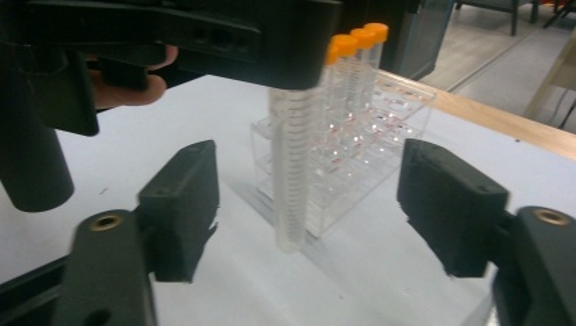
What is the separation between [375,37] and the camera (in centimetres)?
25.5

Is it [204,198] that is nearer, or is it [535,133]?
[204,198]

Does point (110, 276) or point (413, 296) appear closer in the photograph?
point (110, 276)

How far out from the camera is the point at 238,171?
0.980ft

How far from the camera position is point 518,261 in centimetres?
6.3

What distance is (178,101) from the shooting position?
16.03 inches

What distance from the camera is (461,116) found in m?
0.410

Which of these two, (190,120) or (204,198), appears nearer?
(204,198)

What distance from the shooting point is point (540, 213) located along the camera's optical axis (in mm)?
66

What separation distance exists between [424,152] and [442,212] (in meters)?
0.018

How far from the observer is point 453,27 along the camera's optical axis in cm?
284.3

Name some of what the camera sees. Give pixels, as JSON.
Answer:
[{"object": "clear tube rack", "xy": [347, 170]}]

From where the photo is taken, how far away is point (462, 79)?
1993mm

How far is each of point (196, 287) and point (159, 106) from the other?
0.272 meters

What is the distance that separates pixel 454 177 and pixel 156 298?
203 millimetres

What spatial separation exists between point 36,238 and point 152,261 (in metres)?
0.240

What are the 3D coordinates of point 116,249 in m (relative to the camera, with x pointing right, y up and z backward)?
(-0.035, -0.018, -0.061)

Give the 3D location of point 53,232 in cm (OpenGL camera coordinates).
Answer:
(-19.3, -5.8, -24.2)
